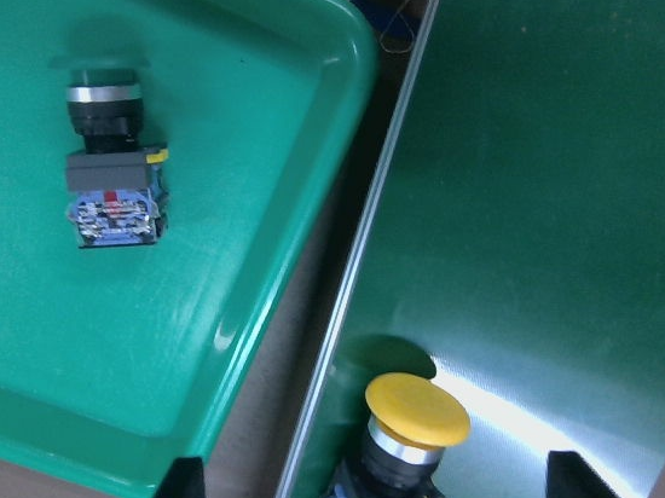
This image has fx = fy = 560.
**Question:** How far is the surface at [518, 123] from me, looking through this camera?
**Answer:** 8 in.

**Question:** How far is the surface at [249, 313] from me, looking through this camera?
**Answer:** 10 in.

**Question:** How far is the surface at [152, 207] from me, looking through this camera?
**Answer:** 9 in.

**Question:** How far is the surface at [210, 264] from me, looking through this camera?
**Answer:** 11 in.

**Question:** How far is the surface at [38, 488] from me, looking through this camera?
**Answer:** 12 in.

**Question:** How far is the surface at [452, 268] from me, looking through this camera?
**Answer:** 8 in.

